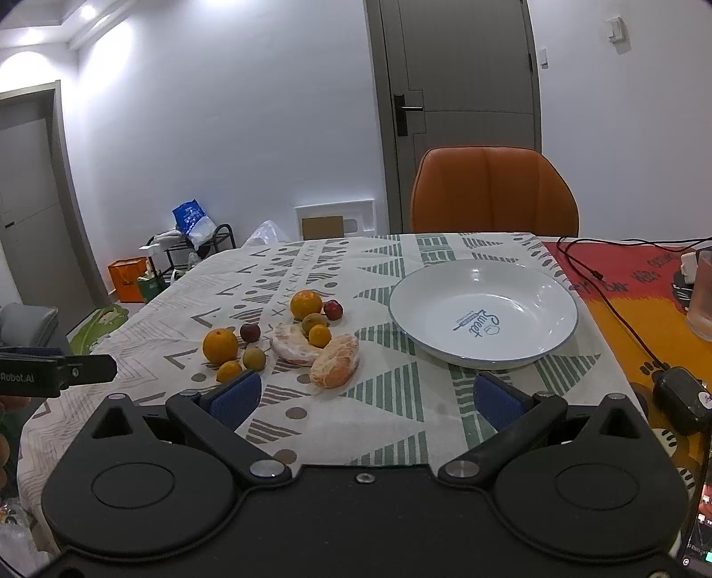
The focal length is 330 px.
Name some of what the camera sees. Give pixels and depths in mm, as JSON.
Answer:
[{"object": "empty white bowl", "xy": [482, 311], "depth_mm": 382}]

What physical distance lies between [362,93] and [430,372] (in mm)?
1710

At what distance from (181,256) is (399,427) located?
2.30 m

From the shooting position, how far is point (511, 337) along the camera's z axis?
331 mm

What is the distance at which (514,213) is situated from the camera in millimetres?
850

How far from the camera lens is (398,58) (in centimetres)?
144.5

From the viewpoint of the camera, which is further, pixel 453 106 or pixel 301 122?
pixel 301 122

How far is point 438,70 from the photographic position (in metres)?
1.45

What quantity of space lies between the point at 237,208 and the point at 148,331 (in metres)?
1.72

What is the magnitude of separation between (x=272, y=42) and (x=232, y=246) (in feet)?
4.36

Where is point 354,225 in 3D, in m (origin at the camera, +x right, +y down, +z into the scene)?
(-0.062, -0.395, 1.906)

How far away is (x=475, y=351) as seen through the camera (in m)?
0.32

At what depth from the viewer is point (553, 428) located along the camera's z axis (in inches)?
2.87

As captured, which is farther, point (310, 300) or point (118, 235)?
point (118, 235)

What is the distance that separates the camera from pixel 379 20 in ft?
4.39

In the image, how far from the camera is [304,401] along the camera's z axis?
0.29 meters

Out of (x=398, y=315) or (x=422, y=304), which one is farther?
(x=422, y=304)

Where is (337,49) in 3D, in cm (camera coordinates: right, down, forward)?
(-15.3, -132.9, 144.7)
